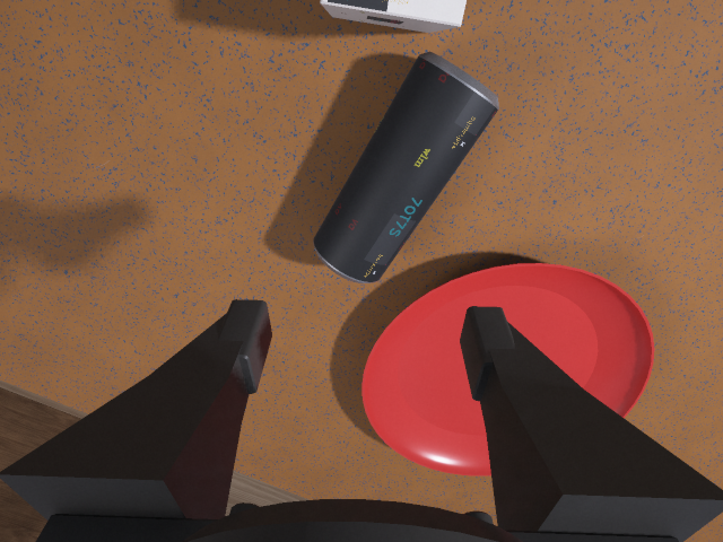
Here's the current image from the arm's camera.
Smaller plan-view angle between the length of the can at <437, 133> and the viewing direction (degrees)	31
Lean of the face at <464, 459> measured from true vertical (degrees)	53
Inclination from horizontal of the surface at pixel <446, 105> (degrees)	11
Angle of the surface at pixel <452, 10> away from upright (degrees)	90
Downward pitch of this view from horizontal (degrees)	61
